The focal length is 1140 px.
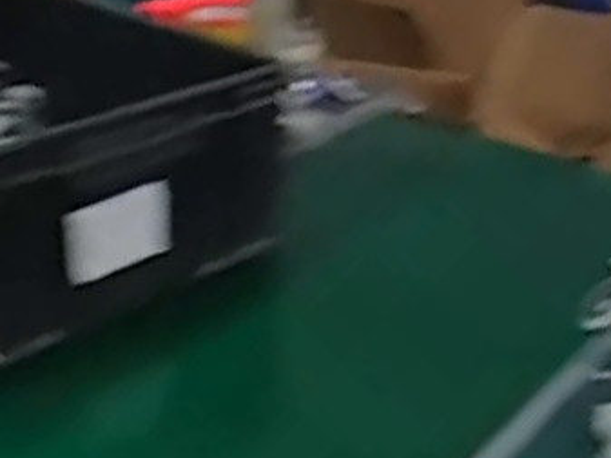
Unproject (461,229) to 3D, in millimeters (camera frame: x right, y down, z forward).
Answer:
(169, 0, 1231)

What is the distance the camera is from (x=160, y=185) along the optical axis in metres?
0.875

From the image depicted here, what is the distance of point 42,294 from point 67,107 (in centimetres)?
35.9

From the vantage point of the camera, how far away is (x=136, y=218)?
880mm

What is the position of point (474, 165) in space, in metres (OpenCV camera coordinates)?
(0.180, -0.068, 1.213)

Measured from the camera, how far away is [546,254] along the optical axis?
1.166 meters

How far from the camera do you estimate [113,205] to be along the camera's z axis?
853 millimetres

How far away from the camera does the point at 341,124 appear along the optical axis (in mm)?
1304

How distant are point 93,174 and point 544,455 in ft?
1.208

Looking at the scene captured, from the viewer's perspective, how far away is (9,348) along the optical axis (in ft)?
2.888

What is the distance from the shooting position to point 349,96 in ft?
4.408

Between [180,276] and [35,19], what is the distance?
32.8 centimetres

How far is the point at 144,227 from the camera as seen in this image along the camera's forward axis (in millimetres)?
893

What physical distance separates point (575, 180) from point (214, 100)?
0.416 metres

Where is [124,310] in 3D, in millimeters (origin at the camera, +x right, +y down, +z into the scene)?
(-152, 68, 958)

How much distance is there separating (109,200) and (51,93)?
1.295 ft

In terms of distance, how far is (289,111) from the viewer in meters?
1.315
